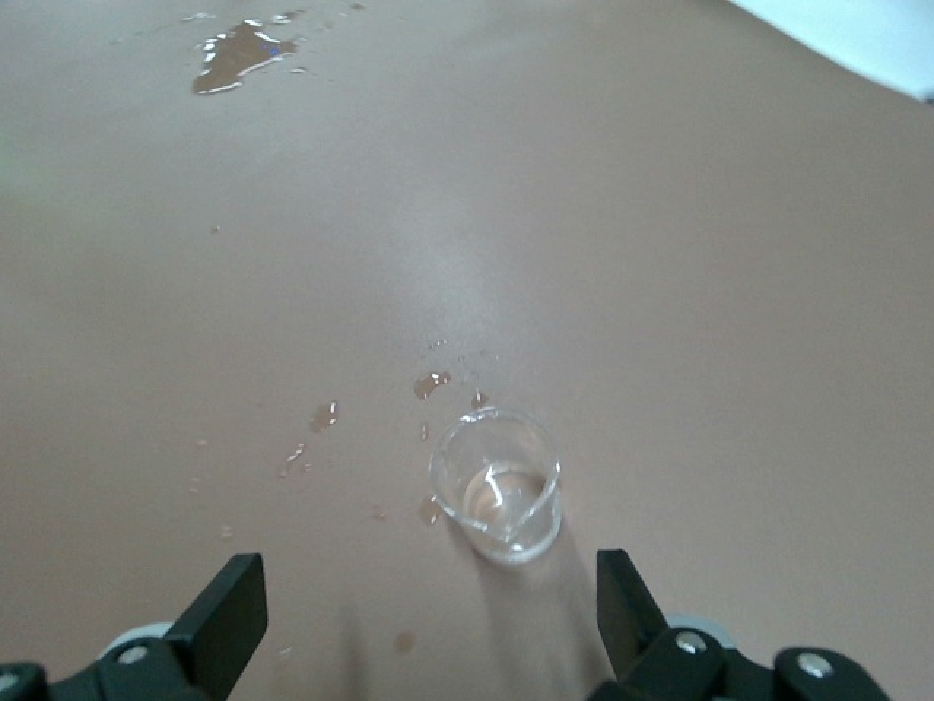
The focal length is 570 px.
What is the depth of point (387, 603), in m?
0.253
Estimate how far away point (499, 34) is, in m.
0.534
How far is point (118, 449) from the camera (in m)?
0.336
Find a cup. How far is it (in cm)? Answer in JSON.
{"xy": [493, 468], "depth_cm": 28.0}
